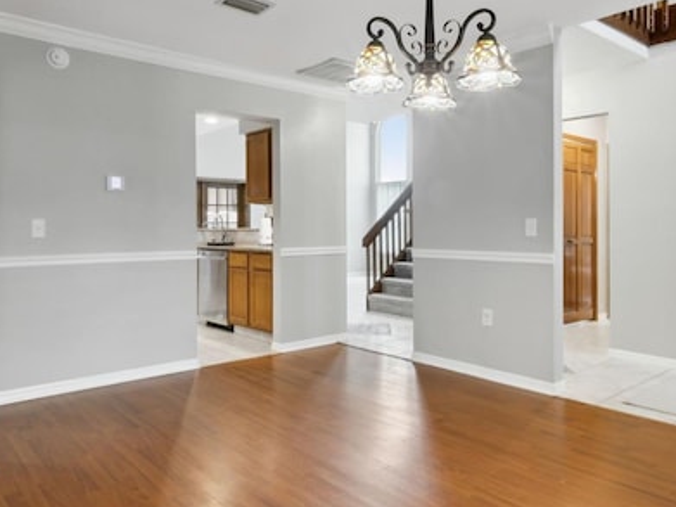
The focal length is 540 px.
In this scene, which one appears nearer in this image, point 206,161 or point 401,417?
point 401,417

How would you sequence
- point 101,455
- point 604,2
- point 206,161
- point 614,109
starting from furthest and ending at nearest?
point 206,161, point 614,109, point 604,2, point 101,455

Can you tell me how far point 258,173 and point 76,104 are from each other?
210 cm

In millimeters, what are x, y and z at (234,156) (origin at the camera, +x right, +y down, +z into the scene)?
(-2065, -1917, 10525)

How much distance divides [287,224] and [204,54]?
5.37ft

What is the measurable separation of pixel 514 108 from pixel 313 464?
285 centimetres

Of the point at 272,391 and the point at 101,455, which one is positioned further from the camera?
the point at 272,391

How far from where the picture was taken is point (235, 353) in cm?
492

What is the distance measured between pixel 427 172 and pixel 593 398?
2.10 m

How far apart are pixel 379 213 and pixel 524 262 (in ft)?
28.6

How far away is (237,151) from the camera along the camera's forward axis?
10.6 meters

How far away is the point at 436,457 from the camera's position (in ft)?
9.01

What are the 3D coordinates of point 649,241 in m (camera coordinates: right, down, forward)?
(2.58, -0.10, 4.58)

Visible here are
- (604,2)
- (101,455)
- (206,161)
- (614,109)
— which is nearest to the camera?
(101,455)

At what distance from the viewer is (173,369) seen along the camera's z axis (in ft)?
13.8

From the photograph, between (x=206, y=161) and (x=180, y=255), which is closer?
(x=180, y=255)

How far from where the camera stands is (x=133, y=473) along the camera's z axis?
252 centimetres

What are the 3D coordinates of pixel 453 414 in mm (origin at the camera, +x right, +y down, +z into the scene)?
(708, 989, 3377)

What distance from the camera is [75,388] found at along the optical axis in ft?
12.1

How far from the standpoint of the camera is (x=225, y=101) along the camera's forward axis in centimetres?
448

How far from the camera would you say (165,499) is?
2.29 m

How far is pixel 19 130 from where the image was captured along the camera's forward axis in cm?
341

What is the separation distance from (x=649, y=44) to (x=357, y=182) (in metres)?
8.20
